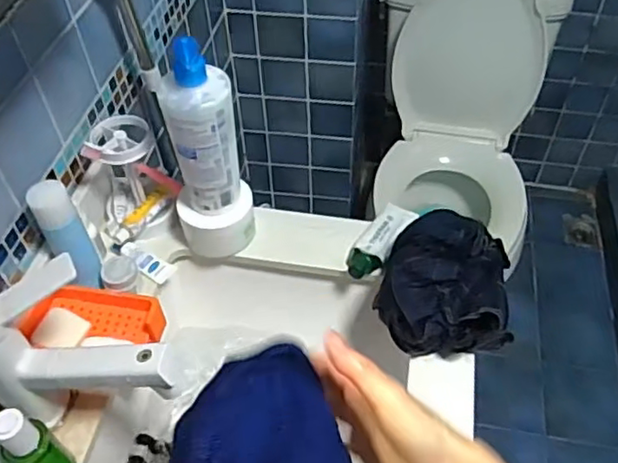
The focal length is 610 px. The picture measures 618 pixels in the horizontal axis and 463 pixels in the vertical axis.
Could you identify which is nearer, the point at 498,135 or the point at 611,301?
the point at 498,135

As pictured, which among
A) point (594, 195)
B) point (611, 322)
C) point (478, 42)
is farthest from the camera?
point (594, 195)

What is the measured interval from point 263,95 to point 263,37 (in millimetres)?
144

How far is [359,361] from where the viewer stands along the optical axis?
374 millimetres

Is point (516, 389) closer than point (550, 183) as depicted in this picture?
Yes

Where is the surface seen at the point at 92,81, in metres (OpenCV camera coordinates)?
(-0.265, -0.183, 0.741)

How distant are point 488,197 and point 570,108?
1.621 ft

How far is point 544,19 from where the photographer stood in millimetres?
1306

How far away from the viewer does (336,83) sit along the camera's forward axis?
127.7cm

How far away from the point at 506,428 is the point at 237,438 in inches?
46.91

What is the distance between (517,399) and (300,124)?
0.84 meters

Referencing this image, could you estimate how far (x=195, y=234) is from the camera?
72.5 centimetres

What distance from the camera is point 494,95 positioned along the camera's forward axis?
4.721 feet

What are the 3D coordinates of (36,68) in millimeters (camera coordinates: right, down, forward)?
(-281, -167, 622)

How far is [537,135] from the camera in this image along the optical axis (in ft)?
5.93

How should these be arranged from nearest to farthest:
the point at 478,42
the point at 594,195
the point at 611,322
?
the point at 478,42
the point at 611,322
the point at 594,195

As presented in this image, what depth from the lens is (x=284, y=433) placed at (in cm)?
36.8

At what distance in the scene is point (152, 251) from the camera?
735 mm

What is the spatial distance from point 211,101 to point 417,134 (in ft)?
3.38

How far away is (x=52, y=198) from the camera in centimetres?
60.0

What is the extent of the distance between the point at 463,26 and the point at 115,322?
104.7 centimetres

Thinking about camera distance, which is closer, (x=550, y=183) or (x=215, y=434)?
(x=215, y=434)

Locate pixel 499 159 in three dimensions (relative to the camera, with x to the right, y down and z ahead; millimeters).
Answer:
(462, -174, 1466)
